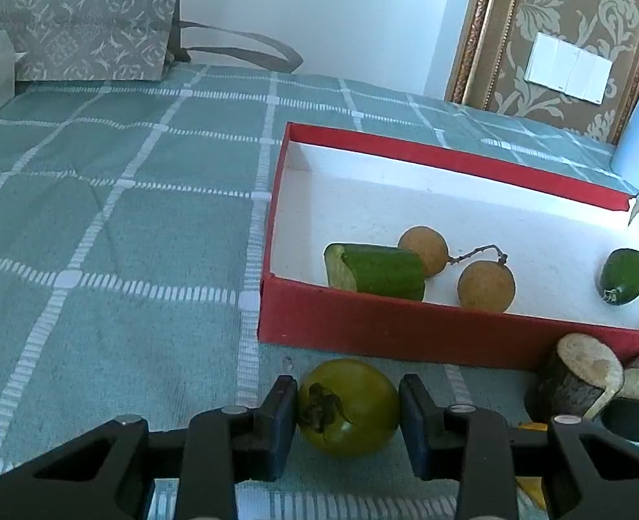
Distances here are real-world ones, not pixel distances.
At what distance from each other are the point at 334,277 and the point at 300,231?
0.073 meters

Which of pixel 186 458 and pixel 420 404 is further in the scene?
pixel 420 404

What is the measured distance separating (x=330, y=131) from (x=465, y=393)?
0.215 meters

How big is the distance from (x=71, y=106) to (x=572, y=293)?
447mm

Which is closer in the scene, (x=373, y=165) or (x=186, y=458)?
(x=186, y=458)

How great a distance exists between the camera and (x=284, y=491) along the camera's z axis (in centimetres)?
14.2

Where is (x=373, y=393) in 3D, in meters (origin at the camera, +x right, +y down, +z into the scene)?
(0.016, 0.040, 0.140)

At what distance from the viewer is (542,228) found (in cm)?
34.2

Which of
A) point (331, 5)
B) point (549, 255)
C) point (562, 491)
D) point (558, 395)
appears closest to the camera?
point (562, 491)

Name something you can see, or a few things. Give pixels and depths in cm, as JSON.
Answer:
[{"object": "green fruit", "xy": [625, 273], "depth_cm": 26.1}, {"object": "cloth", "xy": [62, 230], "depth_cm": 24.1}, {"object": "red box", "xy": [481, 326], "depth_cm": 18.7}]

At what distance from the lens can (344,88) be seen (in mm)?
589

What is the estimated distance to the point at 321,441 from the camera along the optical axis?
139 millimetres

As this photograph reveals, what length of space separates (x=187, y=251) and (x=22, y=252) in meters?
0.090

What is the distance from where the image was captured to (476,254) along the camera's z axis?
29.0 cm

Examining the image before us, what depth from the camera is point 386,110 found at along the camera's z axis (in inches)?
21.46

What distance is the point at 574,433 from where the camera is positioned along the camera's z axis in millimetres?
82

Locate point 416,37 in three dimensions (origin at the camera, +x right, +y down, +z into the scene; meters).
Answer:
(0.165, -0.389, 0.769)

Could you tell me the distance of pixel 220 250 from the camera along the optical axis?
0.252m
